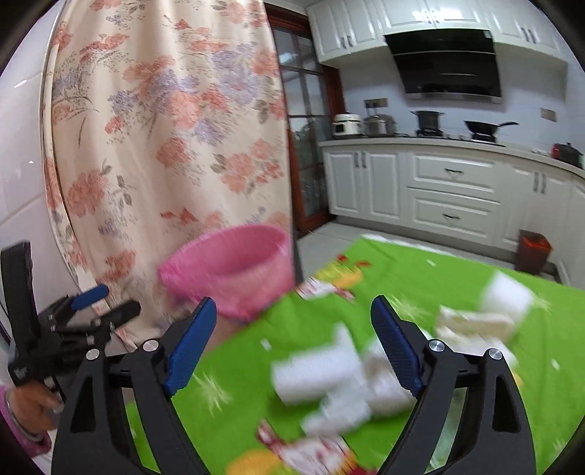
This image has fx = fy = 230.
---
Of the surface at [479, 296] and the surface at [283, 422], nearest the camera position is the surface at [283, 422].
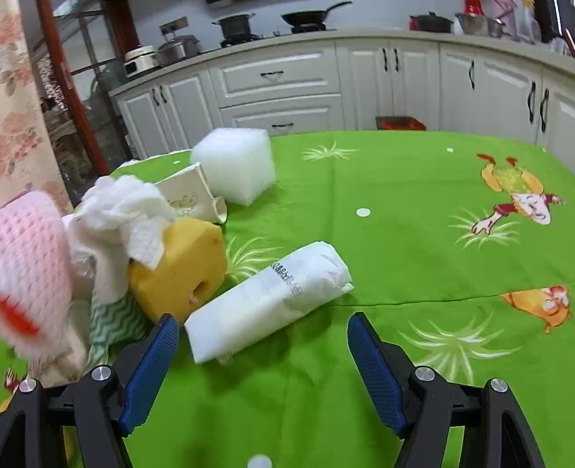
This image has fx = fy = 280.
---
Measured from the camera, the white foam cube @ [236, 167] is 0.8 feet away.
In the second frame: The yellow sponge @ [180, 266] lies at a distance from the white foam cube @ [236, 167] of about 0.4 feet.
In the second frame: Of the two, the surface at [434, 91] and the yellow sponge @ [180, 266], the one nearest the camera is the yellow sponge @ [180, 266].
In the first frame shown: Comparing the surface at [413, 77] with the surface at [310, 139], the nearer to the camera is the surface at [413, 77].
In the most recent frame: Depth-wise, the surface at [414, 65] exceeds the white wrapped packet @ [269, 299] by 3.5 feet.
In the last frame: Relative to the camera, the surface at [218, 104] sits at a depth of 5.0 feet.
